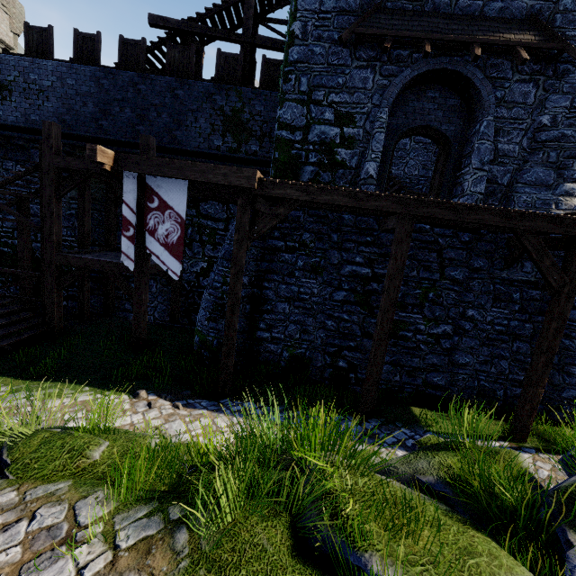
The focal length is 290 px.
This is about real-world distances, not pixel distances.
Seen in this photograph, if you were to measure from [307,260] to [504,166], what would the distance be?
22.1 feet

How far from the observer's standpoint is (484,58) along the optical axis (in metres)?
8.51

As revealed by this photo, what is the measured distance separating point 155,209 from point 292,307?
4.98 m

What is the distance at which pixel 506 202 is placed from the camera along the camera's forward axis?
9.04 metres

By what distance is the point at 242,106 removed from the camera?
1137cm

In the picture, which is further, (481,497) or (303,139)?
(303,139)

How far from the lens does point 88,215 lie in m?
11.2

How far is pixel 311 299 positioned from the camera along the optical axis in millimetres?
9508

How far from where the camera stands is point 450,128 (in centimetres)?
968

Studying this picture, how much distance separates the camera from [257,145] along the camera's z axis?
457 inches

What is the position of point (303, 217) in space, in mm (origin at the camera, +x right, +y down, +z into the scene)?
(521, -2336, 9523)

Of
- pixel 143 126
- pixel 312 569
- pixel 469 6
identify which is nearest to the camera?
pixel 312 569

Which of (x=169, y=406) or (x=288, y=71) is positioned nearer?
(x=169, y=406)

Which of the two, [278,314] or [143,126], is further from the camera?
[143,126]

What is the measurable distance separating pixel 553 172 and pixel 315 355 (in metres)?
9.14

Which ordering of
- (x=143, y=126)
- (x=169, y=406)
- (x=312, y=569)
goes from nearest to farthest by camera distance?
(x=312, y=569), (x=169, y=406), (x=143, y=126)

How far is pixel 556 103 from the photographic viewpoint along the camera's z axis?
8367 mm

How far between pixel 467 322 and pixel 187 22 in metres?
15.9

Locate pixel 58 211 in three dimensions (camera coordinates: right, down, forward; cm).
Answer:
(-754, -252, 944)

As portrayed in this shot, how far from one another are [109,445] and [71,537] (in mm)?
1280

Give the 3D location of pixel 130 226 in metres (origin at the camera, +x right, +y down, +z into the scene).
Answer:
(-4.21, -1.64, 7.67)

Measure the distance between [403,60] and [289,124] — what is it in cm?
387

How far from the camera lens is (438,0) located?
8398 millimetres
